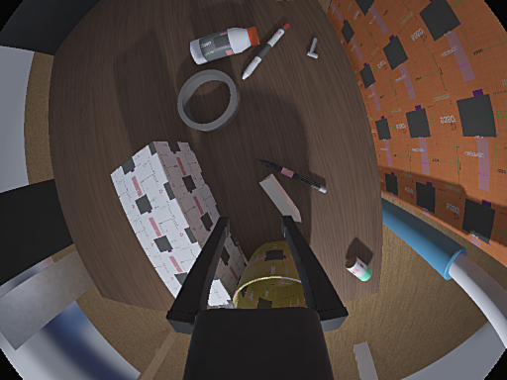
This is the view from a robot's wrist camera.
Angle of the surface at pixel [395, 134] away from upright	0 deg
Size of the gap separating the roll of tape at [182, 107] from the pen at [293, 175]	7 centimetres
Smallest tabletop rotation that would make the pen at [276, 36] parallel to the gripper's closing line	54 deg
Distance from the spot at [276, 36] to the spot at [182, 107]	18 centimetres
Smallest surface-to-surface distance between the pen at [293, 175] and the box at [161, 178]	9 centimetres
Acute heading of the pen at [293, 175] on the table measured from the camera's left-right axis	23 deg
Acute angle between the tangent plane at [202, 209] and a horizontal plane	90 deg
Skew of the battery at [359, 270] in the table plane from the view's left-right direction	38 deg
